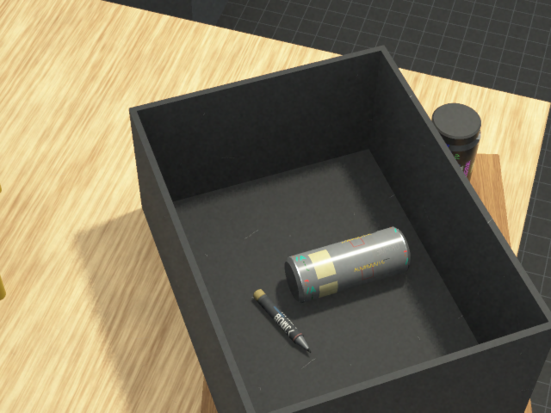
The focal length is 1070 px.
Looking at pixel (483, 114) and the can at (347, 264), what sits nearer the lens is the can at (347, 264).
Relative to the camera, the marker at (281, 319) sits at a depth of 46.1 in.
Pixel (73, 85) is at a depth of 55.6 in.
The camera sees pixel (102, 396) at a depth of 44.3 in.
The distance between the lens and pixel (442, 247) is 47.0 in.
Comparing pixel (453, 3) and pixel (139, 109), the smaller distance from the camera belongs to pixel (139, 109).
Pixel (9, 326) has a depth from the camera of 46.4 in.
